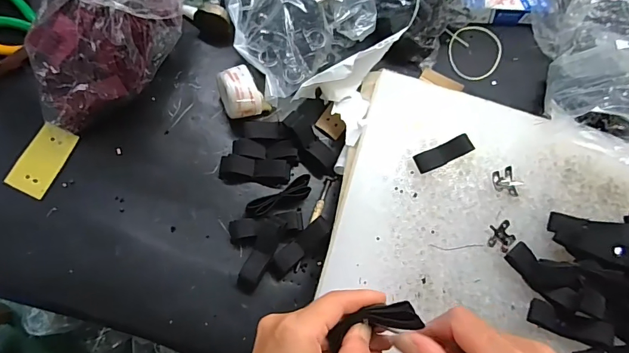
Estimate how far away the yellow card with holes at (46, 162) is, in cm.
36.8
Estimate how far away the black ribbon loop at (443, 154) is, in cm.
35.8
